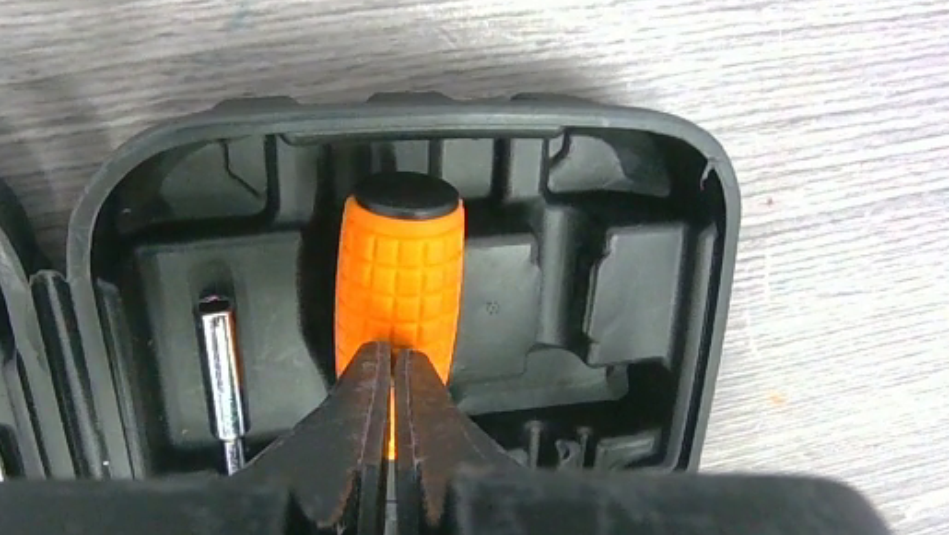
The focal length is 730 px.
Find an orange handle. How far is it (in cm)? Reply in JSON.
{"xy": [400, 264], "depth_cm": 13.9}
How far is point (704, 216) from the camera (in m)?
0.163
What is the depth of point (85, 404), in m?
0.148
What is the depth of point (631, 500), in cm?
3.4
